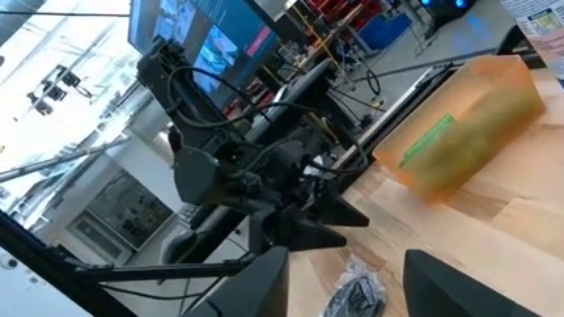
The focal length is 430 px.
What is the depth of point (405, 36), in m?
4.868
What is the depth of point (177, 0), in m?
1.155
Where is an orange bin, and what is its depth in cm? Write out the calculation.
Position in the image: (462, 126)
Endpoints: (401, 181), (527, 68)
Span in the image = √((527 − 401)² + (181 − 68)²) = 169 px
Actual span ≈ 18.0 cm
Depth = focal length × actual span / span in the image = 430 × 18.0 / 169 = 45.8 cm
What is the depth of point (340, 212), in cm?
55.8
